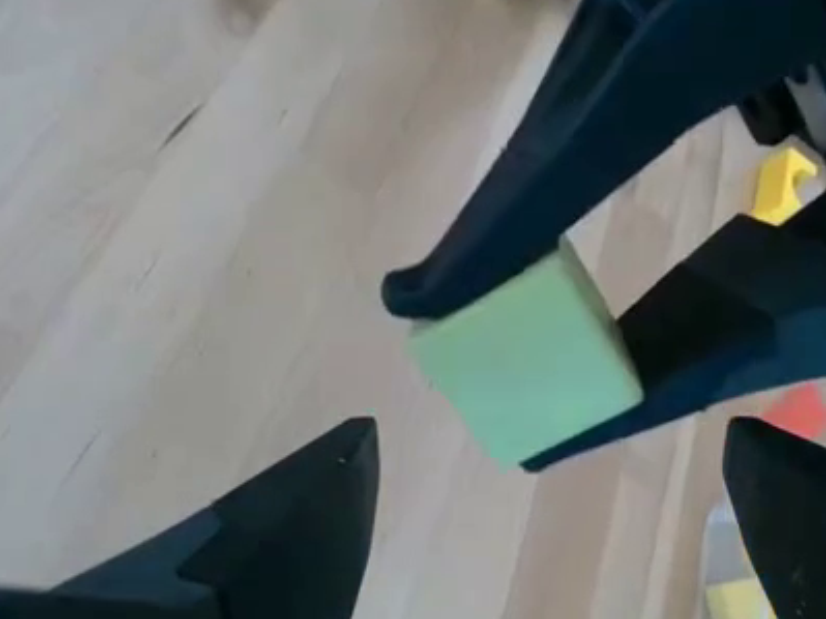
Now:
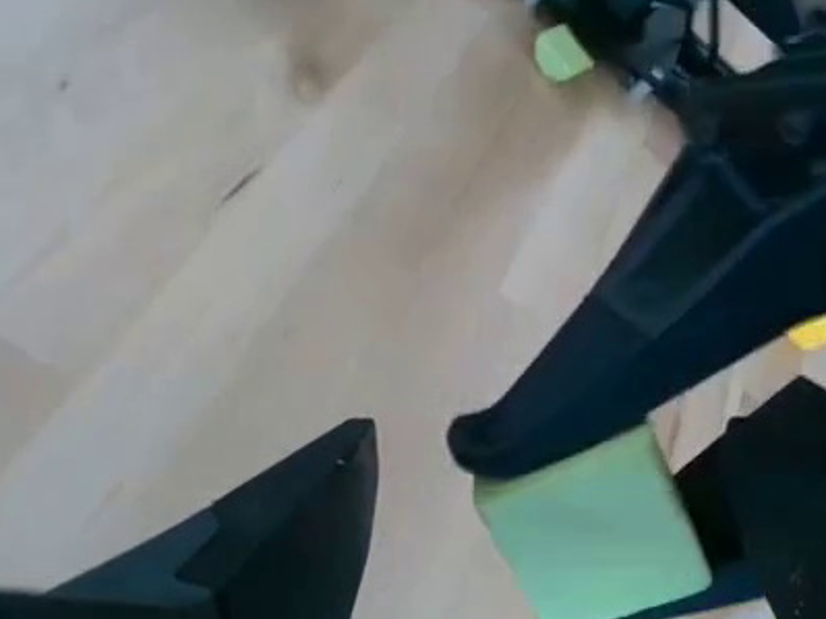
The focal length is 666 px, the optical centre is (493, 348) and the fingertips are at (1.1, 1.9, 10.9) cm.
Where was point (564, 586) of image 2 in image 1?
[504, 415]
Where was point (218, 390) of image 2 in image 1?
[183, 334]
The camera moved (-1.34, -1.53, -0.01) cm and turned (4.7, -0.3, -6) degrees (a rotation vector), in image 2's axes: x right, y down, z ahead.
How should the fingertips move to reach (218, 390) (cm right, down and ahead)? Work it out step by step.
In image 1: (183, 334)
Lens distortion: small
Corrected for the turn = (183, 334) rotated by (-4.7, 0.3, 6) degrees = (188, 356)
Shift in y = 356 - 390 = -34 px
Pixels from centre = 356 - 348 = 8 px
Depth = (focal length * move down - pixels from centre * move ahead) / shift = (666 * (-1.53) - 8 * (-0.01)) / (-34) = (-1018.98 - (-0.08)) / (-34) = -1018.9 / (-34) = 30.0 cm
Right of the camera = (x - centre x) * depth / focal length = (218 - 493) * 30.0 / 666 = -12.4 cm
Down from the camera = (y - centre y) * depth / focal length = (390 - 348) * 30.0 / 666 = 1.9 cm
Offset = (right, down, depth) - fingertips = (-12.4, 1.9, 30.0) - (1.1, 1.9, 10.9) = (-13.5, 0.0, 19.1) cm
Between the fingers? no
